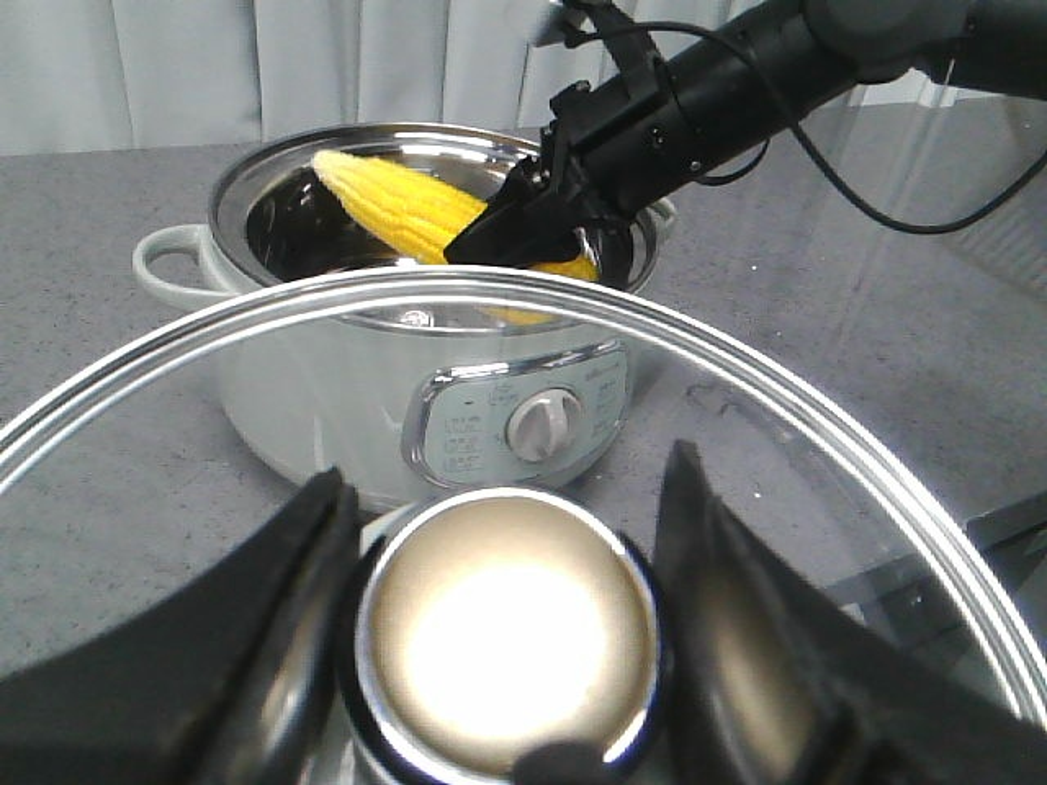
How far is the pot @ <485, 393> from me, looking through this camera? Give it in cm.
About 35.5 cm.

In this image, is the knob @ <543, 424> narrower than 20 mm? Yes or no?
No.

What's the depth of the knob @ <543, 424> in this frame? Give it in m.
About 0.371 m.

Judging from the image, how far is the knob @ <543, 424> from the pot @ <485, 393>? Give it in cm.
About 3.5 cm.

